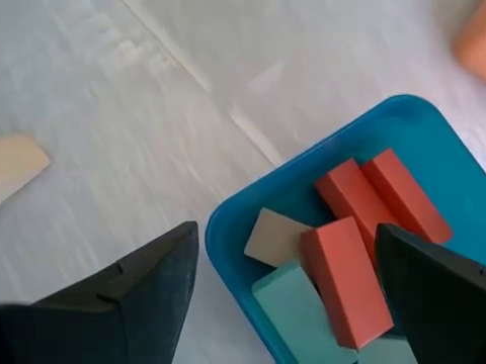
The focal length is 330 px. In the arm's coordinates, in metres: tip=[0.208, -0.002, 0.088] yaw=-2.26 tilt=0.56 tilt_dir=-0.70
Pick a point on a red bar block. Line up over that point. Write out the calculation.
Red bar block: at (333, 251)
Where the gripper would land: (276, 242)
Offset right in the image ≈ 0.027 m
Offset up in the image ≈ -0.005 m
Image right, in the arm's axes = (cos(yaw), sin(yaw)) = (cos(-2.26), sin(-2.26)) = (-0.636, -0.772)
Image up, in the arm's axes = (-sin(yaw), cos(yaw)) = (0.772, -0.636)
Move = offset right · image right + offset up · image up = 0.027 · (-0.636, -0.772) + (-0.005) · (0.772, -0.636) = (-0.021, -0.018) m
Target = tip + move = (0.208, -0.002) + (-0.021, -0.018) = (0.187, -0.020) m
Distance to move = √((-0.021)² + (-0.018)²) = 0.028 m
Lined up before moving (within 0.02 m)? 0.028 ≥ 0.02, so no
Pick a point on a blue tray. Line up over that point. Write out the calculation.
Blue tray: at (405, 125)
Where the gripper would land: (276, 242)
Offset right in the image ≈ 0.066 m
Offset up in the image ≈ 0.060 m
Image right, in the arm's axes = (cos(yaw), sin(yaw)) = (cos(-2.26), sin(-2.26)) = (-0.636, -0.772)
Image up, in the arm's axes = (-sin(yaw), cos(yaw)) = (0.772, -0.636)
Move = offset right · image right + offset up · image up = 0.066 · (-0.636, -0.772) + 0.060 · (0.772, -0.636) = (0.004, -0.089) m
Target = tip + move = (0.208, -0.002) + (0.004, -0.089) = (0.212, -0.091) m
Distance to move = √(0.004² + (-0.089)²) = 0.089 m
Lined up before moving (within 0.02 m)? 0.089 ≥ 0.02, so no
